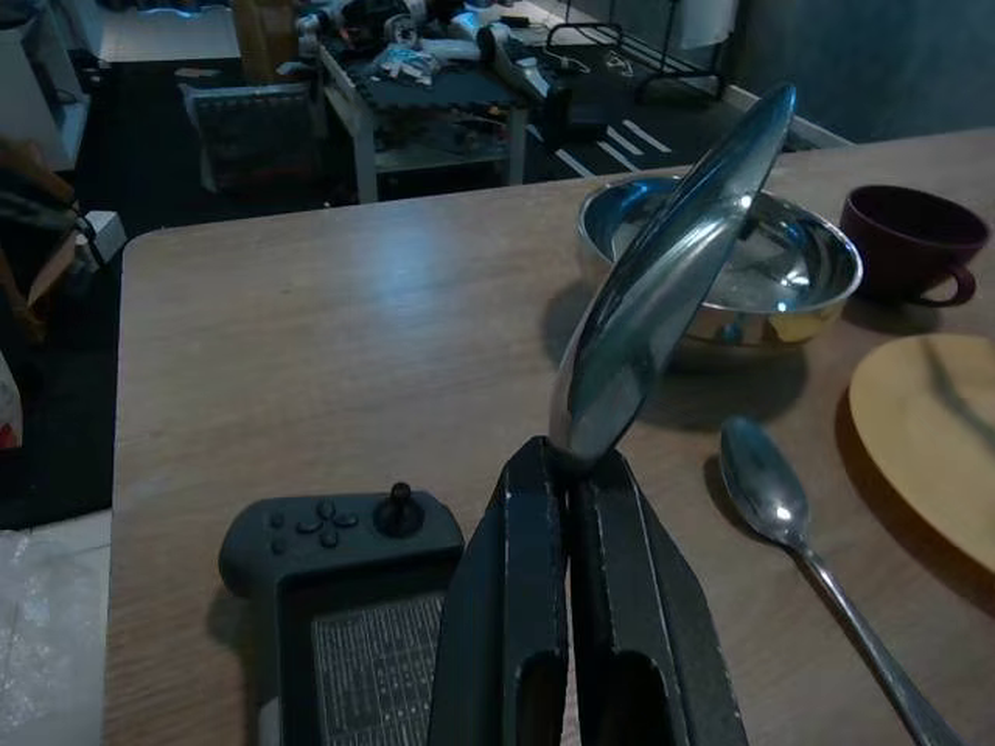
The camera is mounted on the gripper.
Give your best guess for how wide the steel spoon is. A rough figure will do.
Answer: 12 millimetres.
Roughly how long would you say the steel spoon is? A rough figure will do.
Answer: 62 millimetres.
For this image, determine the depth of the steel spoon. A rough figure will do.
Answer: 80 millimetres.
